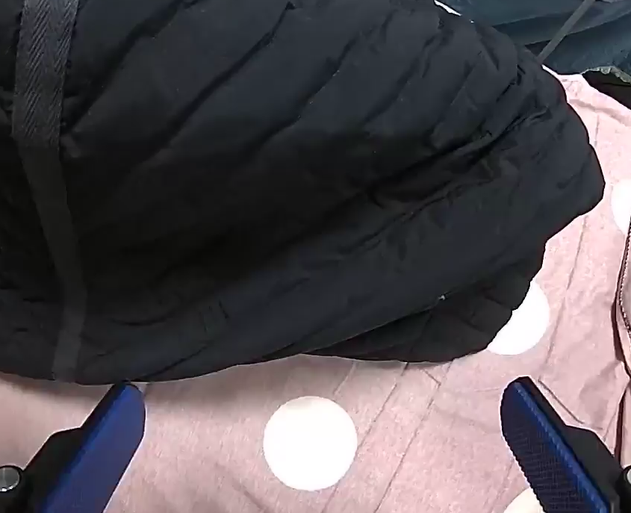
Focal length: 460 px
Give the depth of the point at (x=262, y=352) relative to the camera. 18.0 centimeters
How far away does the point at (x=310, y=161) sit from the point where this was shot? 13.4 centimeters
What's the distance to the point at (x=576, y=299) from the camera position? 28.9 centimeters
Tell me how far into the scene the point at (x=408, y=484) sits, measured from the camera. 23.2 centimeters
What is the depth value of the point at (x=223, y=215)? 14.6 centimeters
